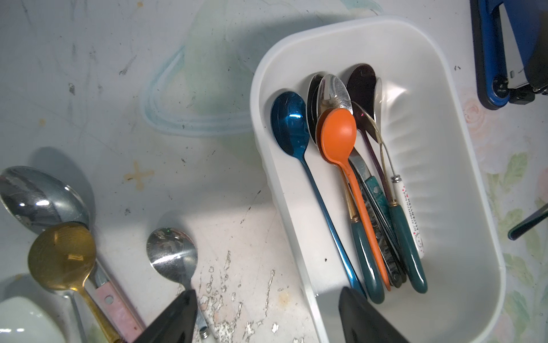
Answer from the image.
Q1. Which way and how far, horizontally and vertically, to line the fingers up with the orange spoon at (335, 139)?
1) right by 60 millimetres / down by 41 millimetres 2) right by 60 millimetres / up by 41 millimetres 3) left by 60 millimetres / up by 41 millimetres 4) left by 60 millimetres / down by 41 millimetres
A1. 2

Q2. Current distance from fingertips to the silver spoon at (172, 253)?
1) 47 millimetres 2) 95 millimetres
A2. 2

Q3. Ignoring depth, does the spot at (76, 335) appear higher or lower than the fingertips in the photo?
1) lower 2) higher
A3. 1

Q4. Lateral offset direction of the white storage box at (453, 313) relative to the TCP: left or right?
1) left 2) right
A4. 2

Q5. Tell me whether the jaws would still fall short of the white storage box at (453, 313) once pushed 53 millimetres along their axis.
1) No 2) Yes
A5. 1

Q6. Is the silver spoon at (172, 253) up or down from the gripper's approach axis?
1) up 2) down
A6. 2

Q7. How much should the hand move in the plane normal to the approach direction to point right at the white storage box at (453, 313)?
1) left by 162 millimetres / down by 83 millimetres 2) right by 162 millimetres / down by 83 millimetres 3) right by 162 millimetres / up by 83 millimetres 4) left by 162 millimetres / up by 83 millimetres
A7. 2

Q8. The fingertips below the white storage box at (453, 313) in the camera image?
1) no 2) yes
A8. 1

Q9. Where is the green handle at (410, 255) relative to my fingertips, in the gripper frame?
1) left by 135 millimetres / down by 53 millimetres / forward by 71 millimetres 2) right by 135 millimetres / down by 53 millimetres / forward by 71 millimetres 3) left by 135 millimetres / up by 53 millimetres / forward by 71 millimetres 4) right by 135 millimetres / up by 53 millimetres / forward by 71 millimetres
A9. 2

